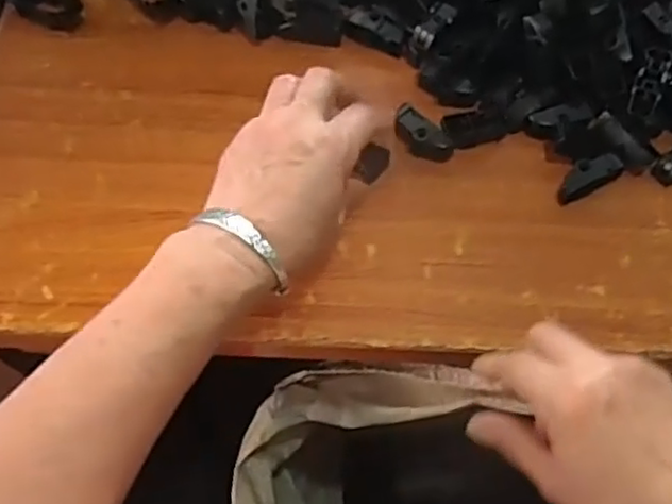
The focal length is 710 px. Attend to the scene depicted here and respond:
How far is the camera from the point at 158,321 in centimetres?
33.2

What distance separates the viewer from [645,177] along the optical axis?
47.0 cm

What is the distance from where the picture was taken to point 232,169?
0.39 meters

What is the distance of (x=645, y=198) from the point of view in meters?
0.46

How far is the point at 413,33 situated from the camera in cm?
49.6

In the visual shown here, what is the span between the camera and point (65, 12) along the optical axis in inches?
20.59

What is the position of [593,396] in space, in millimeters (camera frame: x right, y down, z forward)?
(122, 68, 328)

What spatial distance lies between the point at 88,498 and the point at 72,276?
17.9 cm

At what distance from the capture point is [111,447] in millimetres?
312

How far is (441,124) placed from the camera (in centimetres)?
47.1

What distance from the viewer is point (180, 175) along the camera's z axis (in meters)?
0.48

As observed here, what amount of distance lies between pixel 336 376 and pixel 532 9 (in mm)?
307

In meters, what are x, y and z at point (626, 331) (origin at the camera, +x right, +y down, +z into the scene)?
(0.178, 0.048, 0.422)

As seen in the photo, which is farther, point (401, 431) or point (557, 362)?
point (401, 431)

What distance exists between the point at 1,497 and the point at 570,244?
1.121 feet

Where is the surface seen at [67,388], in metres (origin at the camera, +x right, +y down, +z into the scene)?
(-0.116, 0.059, 0.313)

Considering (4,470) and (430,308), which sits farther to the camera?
(430,308)

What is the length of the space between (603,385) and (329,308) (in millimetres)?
171

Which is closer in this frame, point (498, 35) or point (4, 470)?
point (4, 470)

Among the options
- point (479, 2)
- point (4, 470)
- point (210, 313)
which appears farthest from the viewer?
point (479, 2)

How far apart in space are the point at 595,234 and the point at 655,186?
6.0 centimetres

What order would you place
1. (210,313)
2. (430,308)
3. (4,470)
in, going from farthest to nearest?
(430,308) → (210,313) → (4,470)

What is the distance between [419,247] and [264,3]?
20.7 cm
